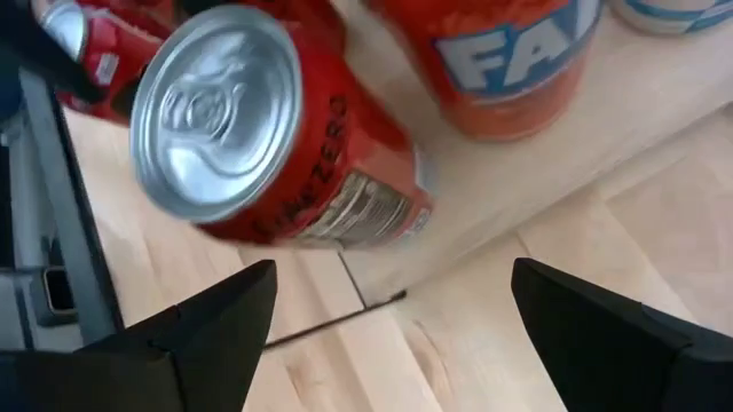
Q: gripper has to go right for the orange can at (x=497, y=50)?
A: Yes
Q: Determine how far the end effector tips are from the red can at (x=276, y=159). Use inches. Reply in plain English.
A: 2.0 inches from the fingertips.
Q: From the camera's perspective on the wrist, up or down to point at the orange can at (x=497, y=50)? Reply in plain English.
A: Shift up, then it points at the orange can at (x=497, y=50).
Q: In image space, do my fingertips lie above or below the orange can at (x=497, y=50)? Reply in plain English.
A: The fingertips appear below the orange can at (x=497, y=50) in the camera image.
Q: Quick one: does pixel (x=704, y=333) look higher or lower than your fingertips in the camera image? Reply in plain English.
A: In the camera image, pixel (x=704, y=333) appears lower than the fingertips.
